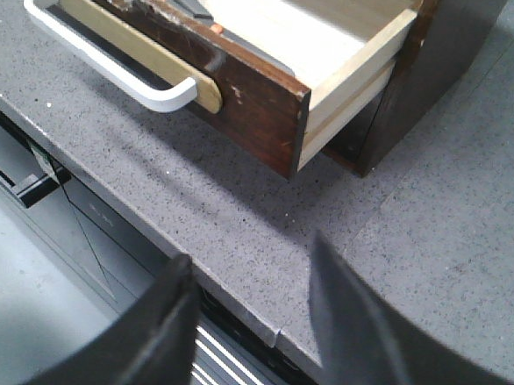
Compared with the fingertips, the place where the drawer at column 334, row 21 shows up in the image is higher.
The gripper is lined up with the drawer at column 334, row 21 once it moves 71 mm to the right and 55 mm up.
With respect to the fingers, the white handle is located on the left.
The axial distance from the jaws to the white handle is 169 mm.
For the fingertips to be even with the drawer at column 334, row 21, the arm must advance 304 mm.
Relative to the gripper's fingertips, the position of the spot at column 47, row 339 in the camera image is lower.
